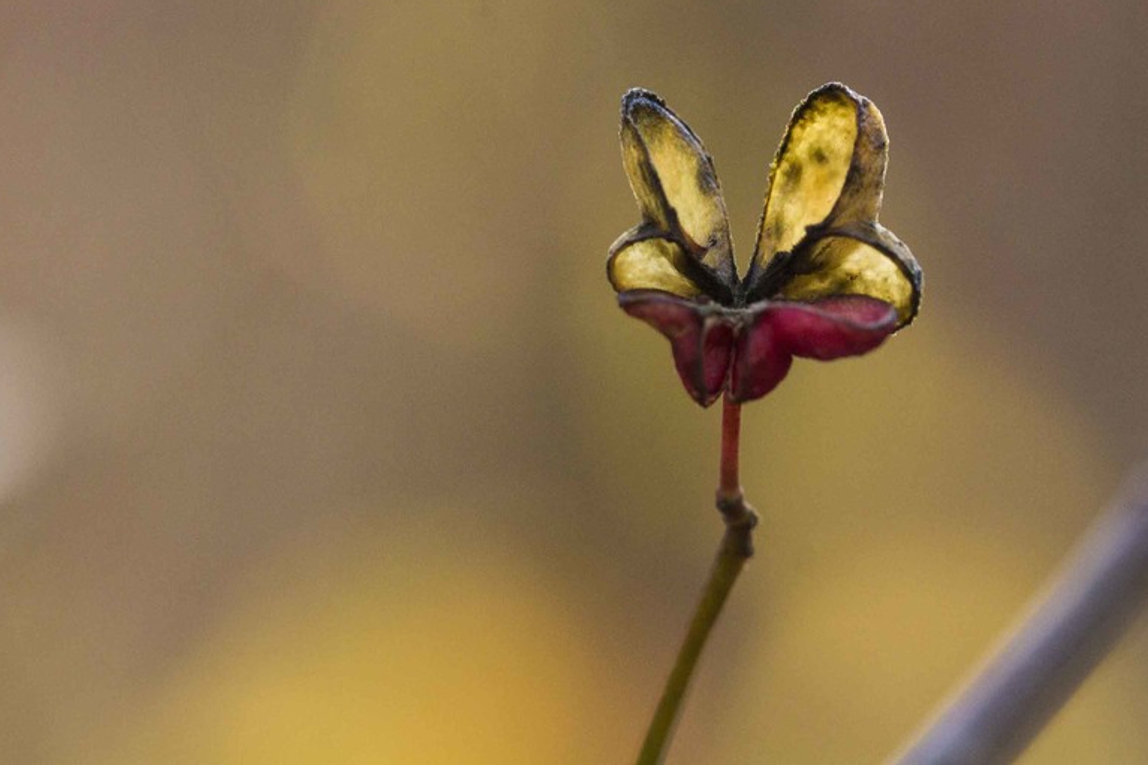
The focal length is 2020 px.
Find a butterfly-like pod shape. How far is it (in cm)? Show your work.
Pixel: (789, 259)
Edges: (609, 250), (903, 244)
Span in pixels = √((903 - 609)² + (250 - 244)²) = 294 px
True span ≈ 1.3 cm
Distance from the camera = focal length × true span / span in pixels = 2020 × 1.3 / 294 = 8.9 cm
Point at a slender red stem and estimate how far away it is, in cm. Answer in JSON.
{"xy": [729, 452], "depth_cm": 8.9}
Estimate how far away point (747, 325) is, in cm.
8.6
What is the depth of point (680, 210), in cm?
9.0
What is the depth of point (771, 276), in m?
0.092
